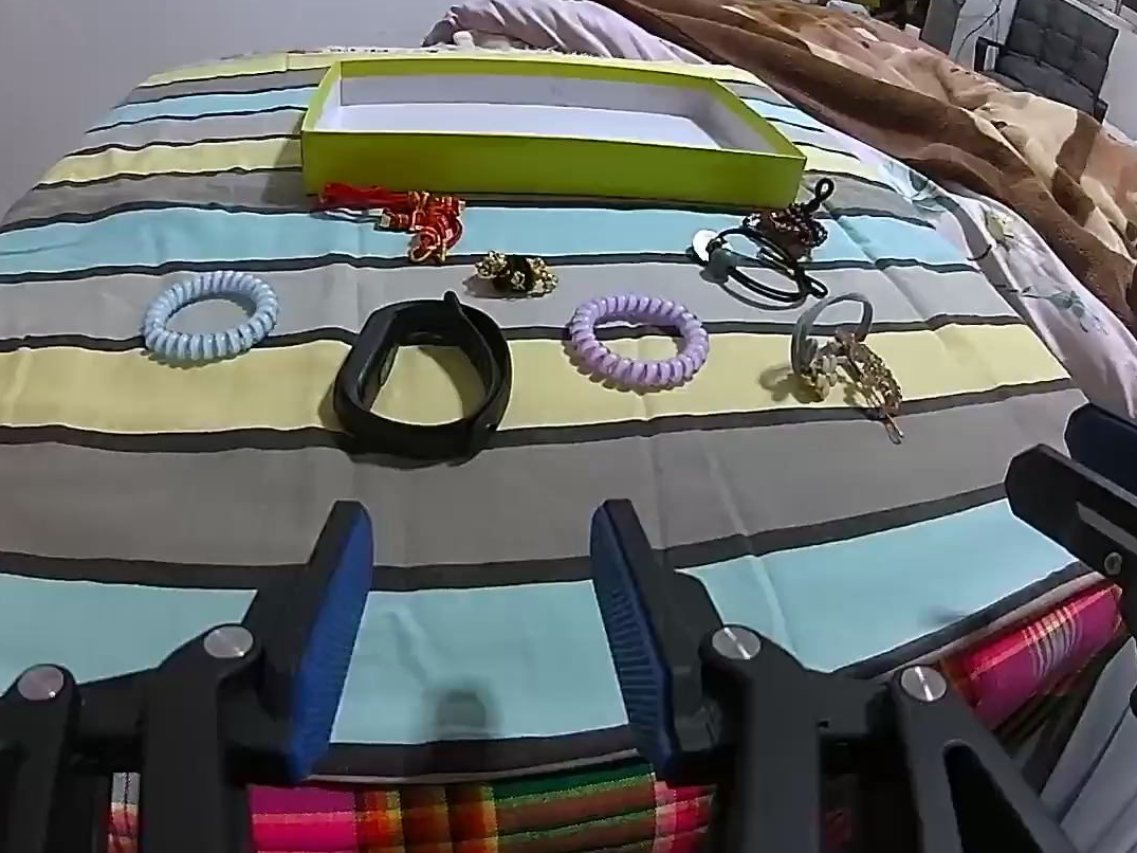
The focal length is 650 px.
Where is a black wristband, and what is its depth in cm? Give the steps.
Pixel: (448, 322)
Endpoints: (344, 362), (510, 387)
Apparent span = √((510 − 344)² + (387 − 362)²) = 168 px
True span ≈ 5.4 cm
Distance from the camera = focal length × true span / apparent span = 650 × 5.4 / 168 = 20.9 cm
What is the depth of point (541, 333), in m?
0.245
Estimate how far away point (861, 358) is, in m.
0.243
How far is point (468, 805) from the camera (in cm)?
11.8
